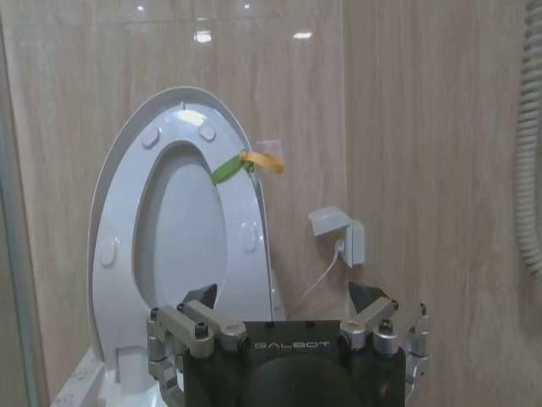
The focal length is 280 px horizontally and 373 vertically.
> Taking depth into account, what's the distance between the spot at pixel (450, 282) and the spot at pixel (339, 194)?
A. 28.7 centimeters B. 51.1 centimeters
B
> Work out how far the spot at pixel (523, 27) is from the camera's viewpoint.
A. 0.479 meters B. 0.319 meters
B
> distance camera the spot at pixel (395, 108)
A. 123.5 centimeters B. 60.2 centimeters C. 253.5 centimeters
B
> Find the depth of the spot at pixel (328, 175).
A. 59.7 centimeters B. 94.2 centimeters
B
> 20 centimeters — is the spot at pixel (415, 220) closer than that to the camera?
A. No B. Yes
A
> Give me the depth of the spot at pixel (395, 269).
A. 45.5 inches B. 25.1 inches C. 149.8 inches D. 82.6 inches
B
